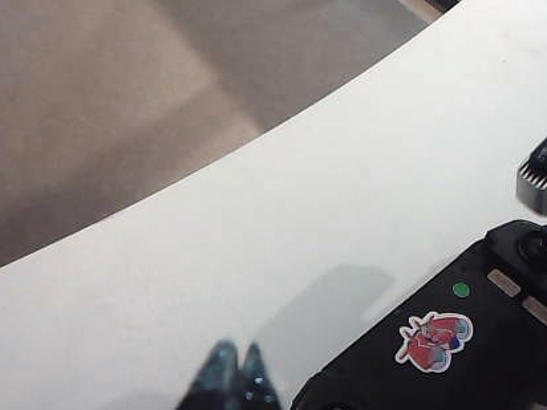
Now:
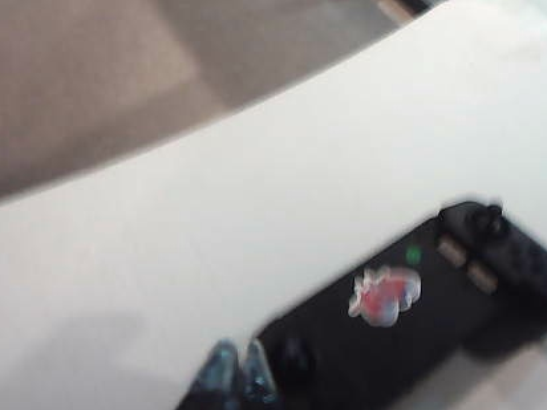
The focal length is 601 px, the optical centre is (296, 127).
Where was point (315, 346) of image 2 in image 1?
[361, 404]
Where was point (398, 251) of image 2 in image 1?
[444, 283]
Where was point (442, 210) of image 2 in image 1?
[489, 231]
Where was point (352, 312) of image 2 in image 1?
[399, 357]
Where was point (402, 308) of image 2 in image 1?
[455, 349]
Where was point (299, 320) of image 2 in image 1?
[341, 373]
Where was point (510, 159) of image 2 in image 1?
out of view
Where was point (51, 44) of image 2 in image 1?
[66, 63]
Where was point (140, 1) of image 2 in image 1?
[151, 12]
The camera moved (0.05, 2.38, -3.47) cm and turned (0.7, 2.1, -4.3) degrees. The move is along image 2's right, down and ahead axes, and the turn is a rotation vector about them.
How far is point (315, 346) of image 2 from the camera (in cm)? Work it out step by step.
In image 1: (361, 404)
Lens distortion: small
Without the rotation = (361, 404) rotated by (-0.7, -2.1, 4.3) degrees = (318, 415)
Shift in y = 415 - 346 = 69 px
Pixels from centre = 415 - 127 = 288 px
Depth = (focal length * move down - pixels from centre * move ahead) / shift = (601 * 2.38 - 288 * (-3.47)) / 69 = (1430.38 - (-999.36)) / 69 = 2429.74 / 69 = 35.2 cm
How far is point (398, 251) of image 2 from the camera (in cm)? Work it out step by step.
In image 1: (444, 283)
Lens distortion: small
Without the rotation = (444, 283) rotated by (-0.7, -2.1, 4.3) degrees = (409, 299)
Shift in y = 299 - 251 = 48 px
Pixels from centre = 299 - 127 = 172 px
Depth = (focal length * move down - pixels from centre * move ahead) / shift = (601 * 2.38 - 172 * (-3.47)) / 48 = (1430.38 - (-596.84)) / 48 = 2027.22 / 48 = 42.2 cm
